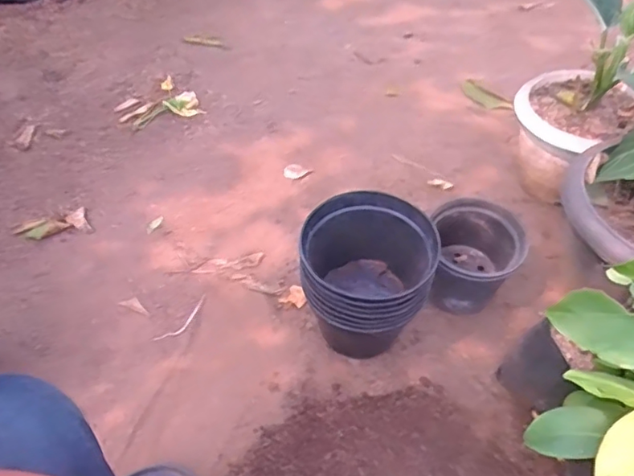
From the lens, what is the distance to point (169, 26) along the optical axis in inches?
47.45

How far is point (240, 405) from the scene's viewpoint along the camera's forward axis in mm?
749

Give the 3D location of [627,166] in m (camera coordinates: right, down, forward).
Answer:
(0.410, -0.094, 0.732)

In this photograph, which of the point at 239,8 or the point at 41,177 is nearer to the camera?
the point at 41,177

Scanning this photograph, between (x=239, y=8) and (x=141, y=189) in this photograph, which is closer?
(x=141, y=189)

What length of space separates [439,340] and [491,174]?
370 mm

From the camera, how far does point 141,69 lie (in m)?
1.158

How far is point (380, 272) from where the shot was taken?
0.791 metres

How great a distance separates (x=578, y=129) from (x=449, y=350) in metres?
0.402

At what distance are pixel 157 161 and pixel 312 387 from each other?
0.525 metres

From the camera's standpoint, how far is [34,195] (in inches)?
39.02

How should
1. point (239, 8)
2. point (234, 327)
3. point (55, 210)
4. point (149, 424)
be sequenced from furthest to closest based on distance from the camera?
point (239, 8) > point (55, 210) > point (234, 327) > point (149, 424)

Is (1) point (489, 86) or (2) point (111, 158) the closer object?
(2) point (111, 158)

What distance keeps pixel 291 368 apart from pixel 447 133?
22.68 inches

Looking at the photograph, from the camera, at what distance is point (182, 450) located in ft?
2.328

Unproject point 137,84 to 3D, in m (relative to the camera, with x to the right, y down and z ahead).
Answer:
(-0.379, -0.321, 1.144)

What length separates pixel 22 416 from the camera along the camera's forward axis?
32.7 cm

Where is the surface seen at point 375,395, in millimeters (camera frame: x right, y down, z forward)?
(82, 221, 754)

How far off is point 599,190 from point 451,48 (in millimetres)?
603

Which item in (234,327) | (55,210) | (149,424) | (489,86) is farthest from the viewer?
(489,86)

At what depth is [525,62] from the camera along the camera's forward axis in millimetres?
1207

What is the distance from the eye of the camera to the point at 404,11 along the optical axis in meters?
1.310

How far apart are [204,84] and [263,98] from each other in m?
0.129
